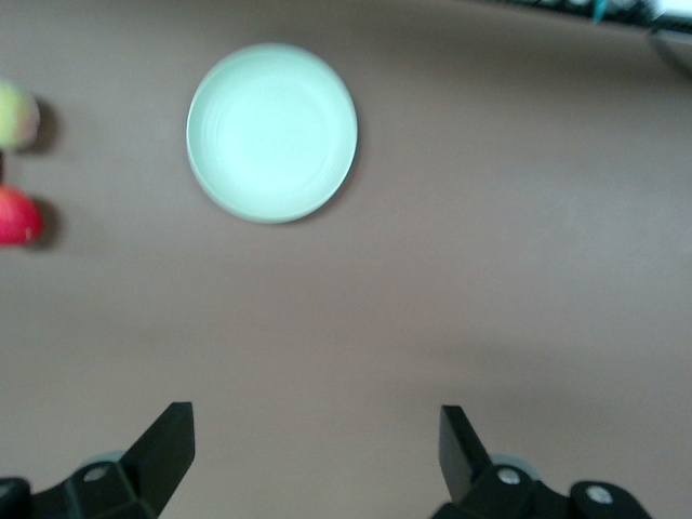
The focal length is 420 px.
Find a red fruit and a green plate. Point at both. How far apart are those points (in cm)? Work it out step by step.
Red fruit: pixel (16, 217), depth ≈ 53.7 cm
Green plate: pixel (271, 133), depth ≈ 57.5 cm
Difference in the image plane ≈ 34.6 cm
Depth difference = 57.5 - 53.7 = 3.8 cm
Total distance = √(difference in the image plane² + depth difference²) = √(34.6² + 3.8²) = 34.8 cm
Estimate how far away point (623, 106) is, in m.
0.568
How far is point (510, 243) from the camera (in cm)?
58.5
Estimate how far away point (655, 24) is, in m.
0.559
